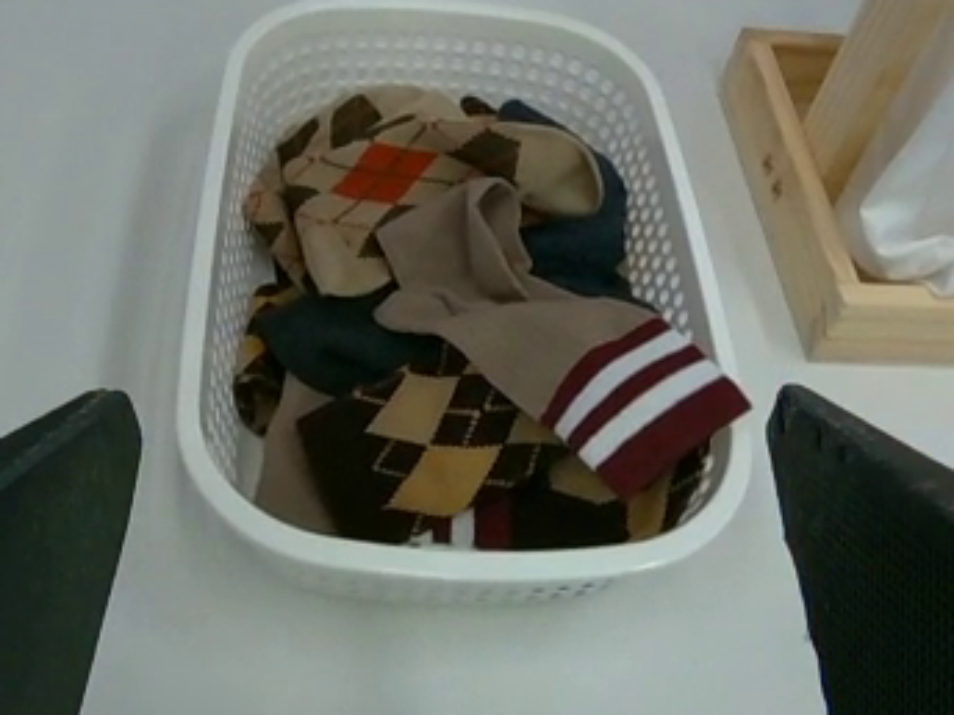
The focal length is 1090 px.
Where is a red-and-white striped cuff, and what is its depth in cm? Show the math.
Position in the image: (647, 397)
Edge pixels: (587, 351), (685, 449)
Apparent span = √((685 − 587)² + (449 − 351)²) = 139 px
Physical span ≈ 5.7 cm
Depth = focal length × physical span ÷ apparent span = 1090 × 5.7 ÷ 139 = 44.7 cm
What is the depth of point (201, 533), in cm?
48.9
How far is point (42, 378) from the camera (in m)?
0.535
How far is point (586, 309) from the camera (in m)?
0.478
